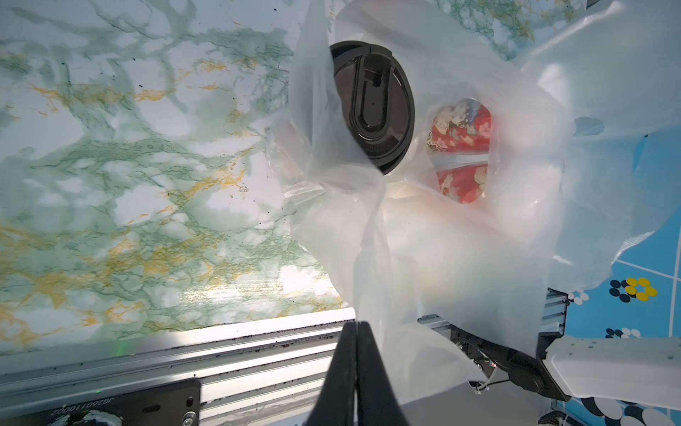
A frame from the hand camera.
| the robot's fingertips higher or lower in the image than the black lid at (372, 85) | lower |
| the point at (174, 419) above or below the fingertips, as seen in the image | below |
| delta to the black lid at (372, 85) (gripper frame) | right by 15 mm, then up by 80 mm, then forward by 116 mm |
